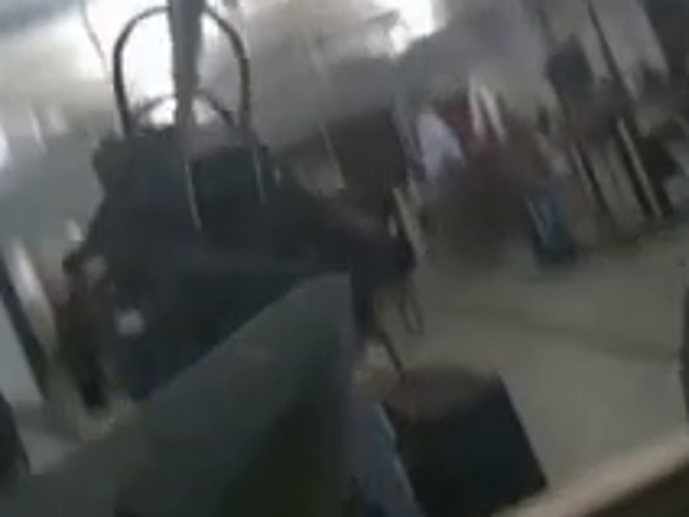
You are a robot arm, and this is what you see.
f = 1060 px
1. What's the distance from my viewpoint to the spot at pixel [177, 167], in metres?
0.607
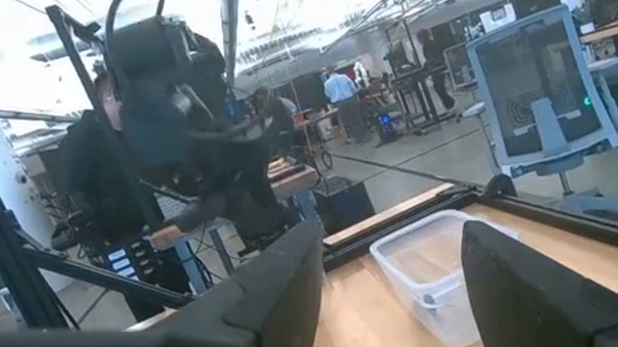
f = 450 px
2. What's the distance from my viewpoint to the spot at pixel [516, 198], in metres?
0.703
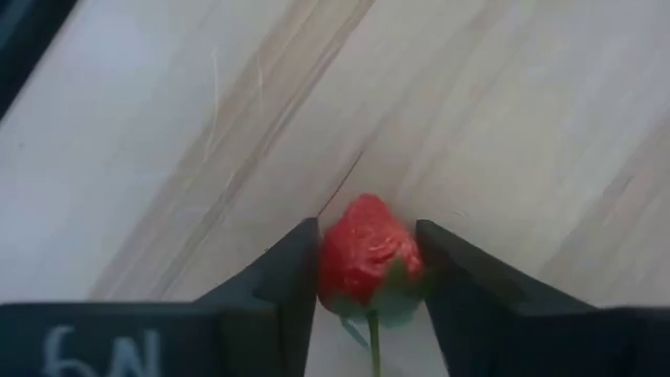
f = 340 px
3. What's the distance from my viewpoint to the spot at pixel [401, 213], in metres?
0.105
